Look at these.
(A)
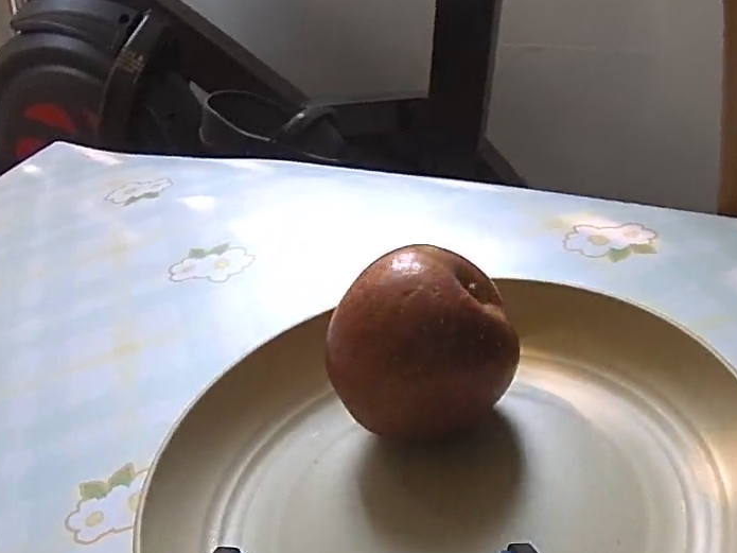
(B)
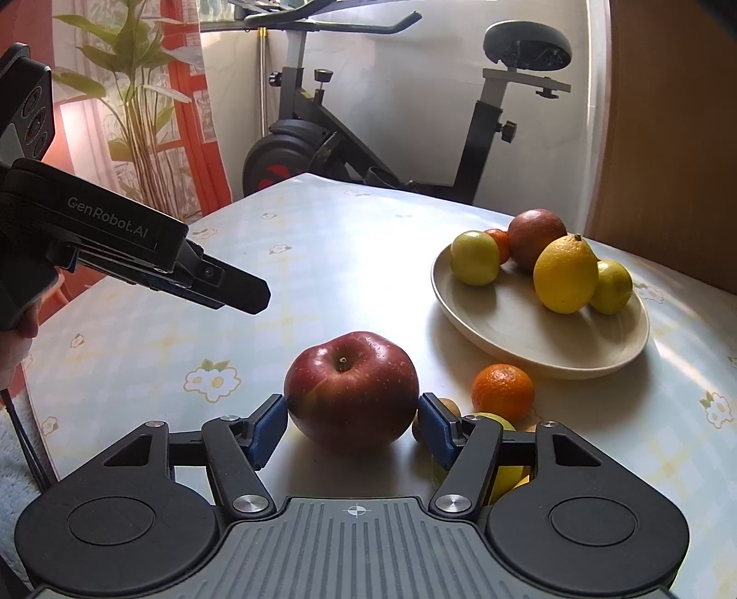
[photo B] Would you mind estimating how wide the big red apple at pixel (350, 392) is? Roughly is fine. 55 millimetres wide.
